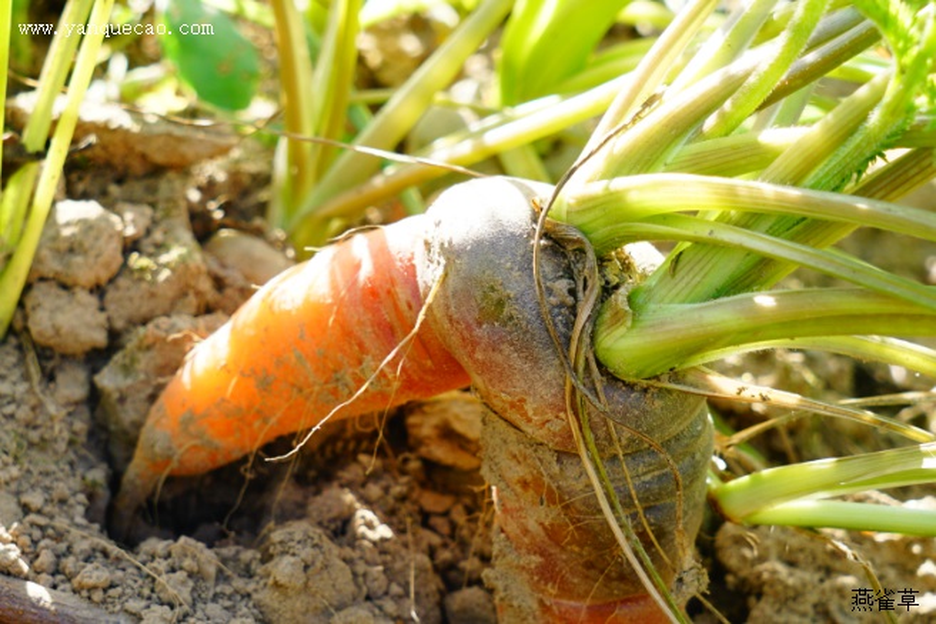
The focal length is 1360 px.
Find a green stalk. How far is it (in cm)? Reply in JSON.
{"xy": [744, 326], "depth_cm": 23.9}
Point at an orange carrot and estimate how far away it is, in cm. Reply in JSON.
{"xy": [296, 360], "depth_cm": 28.8}
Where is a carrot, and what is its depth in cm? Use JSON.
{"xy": [537, 420], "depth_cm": 25.2}
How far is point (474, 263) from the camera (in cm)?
24.9
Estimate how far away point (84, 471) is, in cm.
29.5
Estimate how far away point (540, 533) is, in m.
0.267
